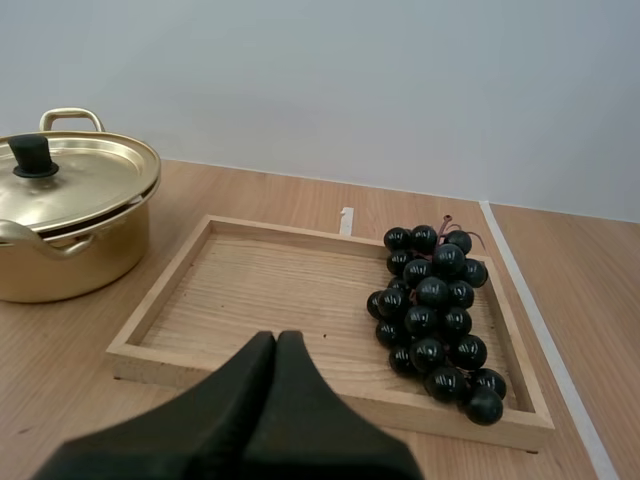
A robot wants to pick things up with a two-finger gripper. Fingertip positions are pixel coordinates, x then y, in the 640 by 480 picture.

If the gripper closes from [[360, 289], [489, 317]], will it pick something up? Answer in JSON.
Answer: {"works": true}

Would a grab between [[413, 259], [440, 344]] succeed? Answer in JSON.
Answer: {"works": false, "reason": "slips"}

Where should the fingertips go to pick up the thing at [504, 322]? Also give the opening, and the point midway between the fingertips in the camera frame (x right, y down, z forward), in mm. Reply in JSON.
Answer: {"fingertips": [[365, 285], [484, 304]], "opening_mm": 83, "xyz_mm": [70, 36, 269]}

